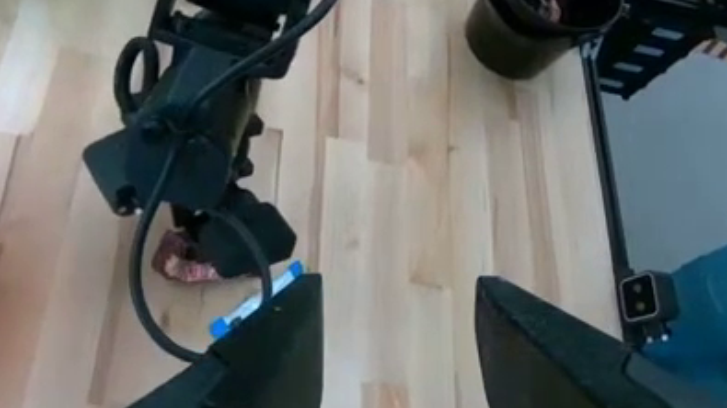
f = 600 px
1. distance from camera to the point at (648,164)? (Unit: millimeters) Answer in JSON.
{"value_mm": 1891}
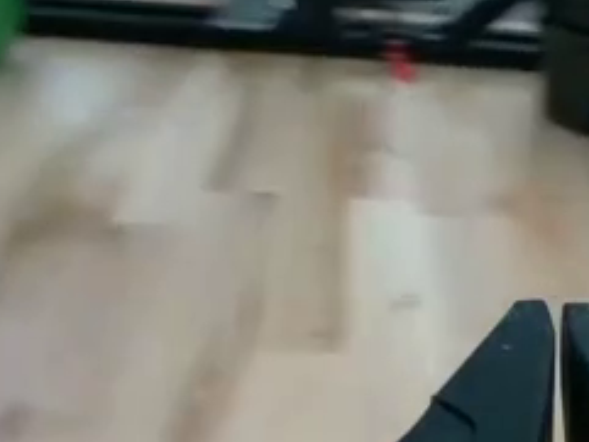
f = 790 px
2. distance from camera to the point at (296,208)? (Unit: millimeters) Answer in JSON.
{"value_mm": 486}
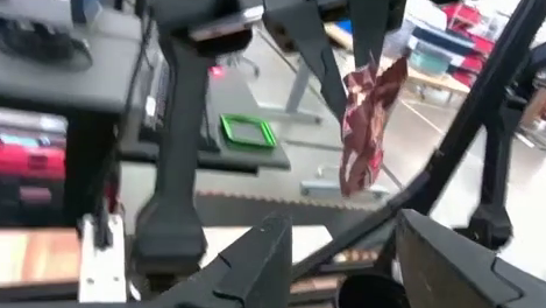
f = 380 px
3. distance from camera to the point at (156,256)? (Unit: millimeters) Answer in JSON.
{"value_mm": 423}
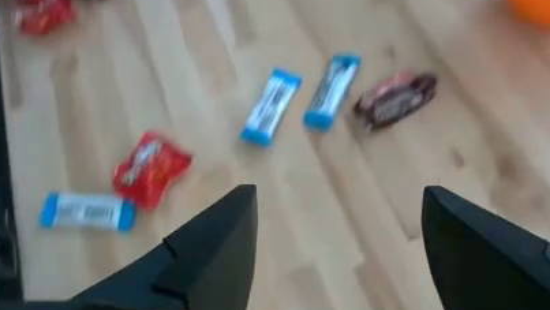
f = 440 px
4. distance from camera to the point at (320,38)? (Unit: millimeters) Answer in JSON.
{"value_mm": 516}
